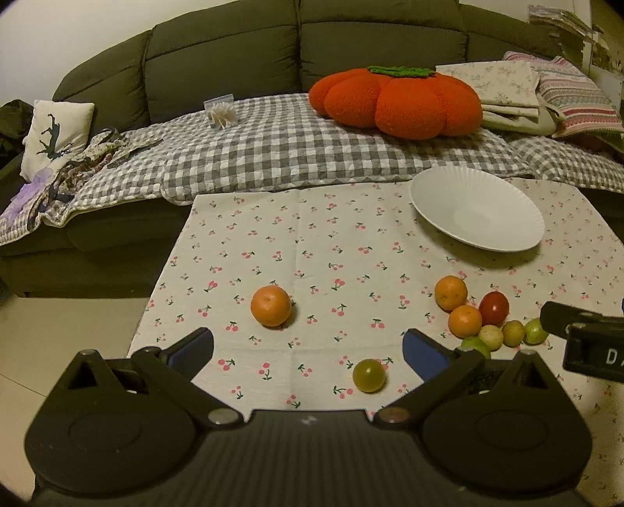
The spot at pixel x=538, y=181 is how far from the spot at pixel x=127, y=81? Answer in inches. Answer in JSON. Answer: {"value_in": 50.6}
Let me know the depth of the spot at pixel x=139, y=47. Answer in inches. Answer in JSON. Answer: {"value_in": 29.3}
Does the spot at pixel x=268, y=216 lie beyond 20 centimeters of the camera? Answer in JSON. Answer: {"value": true}
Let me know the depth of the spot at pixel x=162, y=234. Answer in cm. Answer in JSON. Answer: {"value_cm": 53.1}
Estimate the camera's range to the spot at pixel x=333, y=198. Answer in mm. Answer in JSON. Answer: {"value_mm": 451}
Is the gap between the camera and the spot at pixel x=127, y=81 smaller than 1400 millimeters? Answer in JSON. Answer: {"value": true}
